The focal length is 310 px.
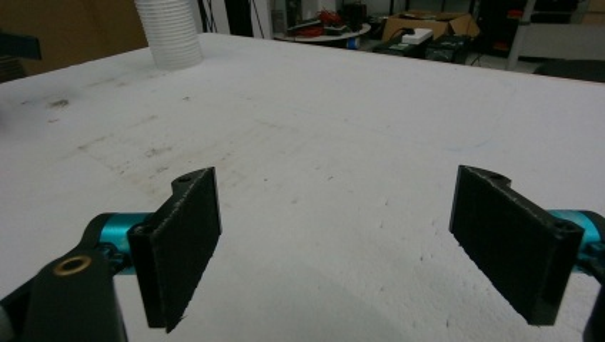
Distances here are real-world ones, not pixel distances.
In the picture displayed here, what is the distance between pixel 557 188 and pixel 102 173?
12.32 inches

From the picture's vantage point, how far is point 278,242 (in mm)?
168

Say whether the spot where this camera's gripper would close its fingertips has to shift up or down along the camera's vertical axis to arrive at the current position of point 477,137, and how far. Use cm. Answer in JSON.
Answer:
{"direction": "up", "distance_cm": 3.3}

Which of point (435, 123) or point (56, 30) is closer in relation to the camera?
point (435, 123)

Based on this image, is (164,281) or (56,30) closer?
(164,281)

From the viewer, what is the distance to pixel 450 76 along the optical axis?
35.4 centimetres

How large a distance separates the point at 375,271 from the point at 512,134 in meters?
0.178

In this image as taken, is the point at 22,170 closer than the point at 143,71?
Yes

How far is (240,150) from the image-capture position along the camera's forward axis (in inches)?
9.81

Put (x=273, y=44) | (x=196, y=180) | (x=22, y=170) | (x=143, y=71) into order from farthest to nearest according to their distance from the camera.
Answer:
(x=273, y=44) → (x=143, y=71) → (x=22, y=170) → (x=196, y=180)

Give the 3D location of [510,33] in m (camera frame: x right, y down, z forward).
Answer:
(1.485, -0.981, 2.196)

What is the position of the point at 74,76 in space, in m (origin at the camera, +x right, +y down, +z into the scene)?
(-0.333, -0.139, 0.451)

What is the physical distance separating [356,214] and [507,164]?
0.117 meters

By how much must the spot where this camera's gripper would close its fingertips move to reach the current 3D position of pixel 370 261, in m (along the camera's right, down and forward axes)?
(0.025, 0.039, 0.042)

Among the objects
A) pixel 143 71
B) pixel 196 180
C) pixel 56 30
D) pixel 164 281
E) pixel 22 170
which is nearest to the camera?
pixel 164 281

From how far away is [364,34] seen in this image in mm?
2352

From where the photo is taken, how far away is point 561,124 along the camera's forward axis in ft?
0.821

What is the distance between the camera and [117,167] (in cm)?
24.0

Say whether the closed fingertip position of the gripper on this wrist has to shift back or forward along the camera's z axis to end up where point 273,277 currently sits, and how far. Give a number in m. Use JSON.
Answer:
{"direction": "forward", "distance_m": 0.038}

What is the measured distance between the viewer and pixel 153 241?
0.212ft

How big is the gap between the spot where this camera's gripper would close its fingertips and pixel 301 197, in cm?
8.7

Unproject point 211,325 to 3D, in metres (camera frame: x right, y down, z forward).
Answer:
(-0.039, 0.067, 0.133)

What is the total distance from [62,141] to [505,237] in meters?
0.342

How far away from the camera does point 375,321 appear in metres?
0.130

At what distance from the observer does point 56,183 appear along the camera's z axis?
0.228m

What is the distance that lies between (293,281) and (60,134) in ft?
0.933

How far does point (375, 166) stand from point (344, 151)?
2.9 centimetres
